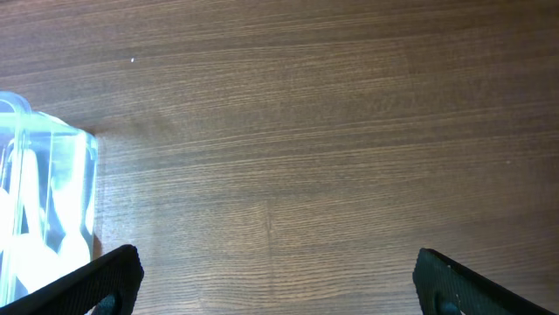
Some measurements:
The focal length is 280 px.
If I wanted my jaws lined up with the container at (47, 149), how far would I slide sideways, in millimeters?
It comes to 253 mm left.
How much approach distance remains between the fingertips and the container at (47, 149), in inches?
Estimated 8.2 in.
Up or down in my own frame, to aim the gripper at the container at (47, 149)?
Move the gripper down.
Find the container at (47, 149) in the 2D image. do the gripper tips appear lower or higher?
The gripper tips are lower in the 2D image.
